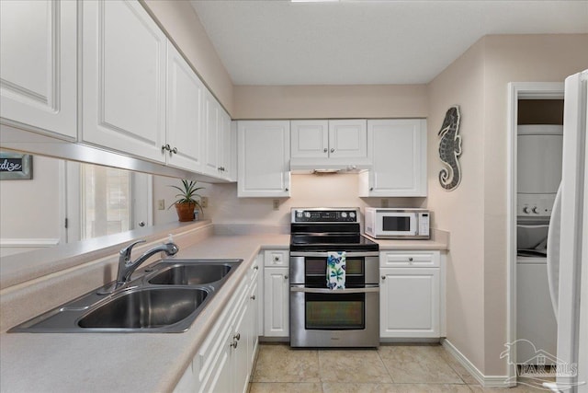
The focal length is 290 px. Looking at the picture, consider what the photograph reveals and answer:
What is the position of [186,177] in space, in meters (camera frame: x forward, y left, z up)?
(2.23, 0.84, 0.15)

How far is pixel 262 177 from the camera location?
2949 millimetres

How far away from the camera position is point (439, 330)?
8.39ft

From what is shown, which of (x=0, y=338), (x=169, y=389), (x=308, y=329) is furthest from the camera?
(x=308, y=329)

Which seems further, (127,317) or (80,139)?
(127,317)

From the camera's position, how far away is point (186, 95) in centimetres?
170

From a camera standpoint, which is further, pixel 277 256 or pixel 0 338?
pixel 277 256

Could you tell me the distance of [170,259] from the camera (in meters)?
1.80

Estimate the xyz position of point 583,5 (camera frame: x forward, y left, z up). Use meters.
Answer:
(1.78, -1.80, 1.18)

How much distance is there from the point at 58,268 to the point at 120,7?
999mm

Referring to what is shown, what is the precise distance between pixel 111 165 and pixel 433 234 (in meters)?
2.69

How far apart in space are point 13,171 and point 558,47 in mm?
4315

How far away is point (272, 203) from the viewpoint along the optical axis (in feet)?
10.5

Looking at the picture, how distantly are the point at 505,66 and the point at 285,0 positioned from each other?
64.7 inches

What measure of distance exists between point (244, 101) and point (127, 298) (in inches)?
87.3

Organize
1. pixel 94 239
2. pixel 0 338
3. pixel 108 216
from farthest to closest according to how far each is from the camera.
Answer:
pixel 108 216 > pixel 94 239 > pixel 0 338

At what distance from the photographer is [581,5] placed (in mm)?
1766

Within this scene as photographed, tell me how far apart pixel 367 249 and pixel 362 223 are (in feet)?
2.25

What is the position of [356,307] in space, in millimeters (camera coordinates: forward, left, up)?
(2506, -544, -976)

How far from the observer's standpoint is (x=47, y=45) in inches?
28.7

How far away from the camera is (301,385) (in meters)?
2.06

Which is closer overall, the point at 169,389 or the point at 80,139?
the point at 169,389

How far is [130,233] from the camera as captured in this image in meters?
1.94
